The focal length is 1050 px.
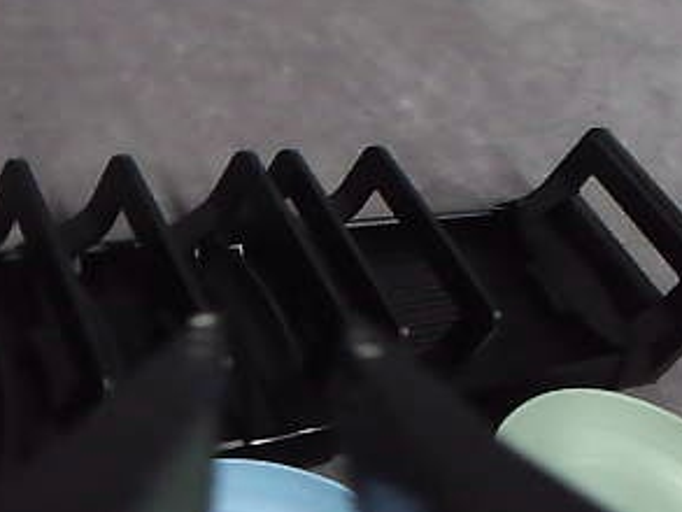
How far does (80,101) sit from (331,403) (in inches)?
8.42

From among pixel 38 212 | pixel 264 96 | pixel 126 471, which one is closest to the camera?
pixel 126 471

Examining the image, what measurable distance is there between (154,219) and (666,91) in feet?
1.907

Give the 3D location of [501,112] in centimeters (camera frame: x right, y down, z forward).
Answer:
(10.9, -9.7, 71.8)

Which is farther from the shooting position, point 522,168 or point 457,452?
point 522,168

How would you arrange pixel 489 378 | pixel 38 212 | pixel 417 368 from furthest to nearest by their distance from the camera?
pixel 489 378, pixel 38 212, pixel 417 368

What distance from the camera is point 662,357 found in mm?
570

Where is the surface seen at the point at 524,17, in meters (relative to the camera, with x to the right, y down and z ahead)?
(0.147, -0.190, 0.836)

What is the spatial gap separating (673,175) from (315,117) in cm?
29.3

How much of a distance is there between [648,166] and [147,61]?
372 millimetres

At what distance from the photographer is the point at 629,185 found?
57.2 centimetres

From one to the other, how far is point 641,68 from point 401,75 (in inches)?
10.56

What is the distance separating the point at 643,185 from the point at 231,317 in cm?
24.6

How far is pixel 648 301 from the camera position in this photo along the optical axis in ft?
1.853

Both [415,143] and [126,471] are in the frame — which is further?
[415,143]

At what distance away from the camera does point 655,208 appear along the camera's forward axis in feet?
1.839

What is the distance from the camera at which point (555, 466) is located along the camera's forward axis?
50.7 centimetres

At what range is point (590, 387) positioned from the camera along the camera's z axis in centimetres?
55.7

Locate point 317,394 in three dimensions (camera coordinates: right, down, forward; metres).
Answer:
(-0.010, 0.056, 0.439)

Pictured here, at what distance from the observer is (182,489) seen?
110 millimetres

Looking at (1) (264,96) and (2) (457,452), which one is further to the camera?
(1) (264,96)

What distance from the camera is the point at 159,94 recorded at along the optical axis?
0.568 meters

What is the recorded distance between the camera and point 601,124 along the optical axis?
771mm
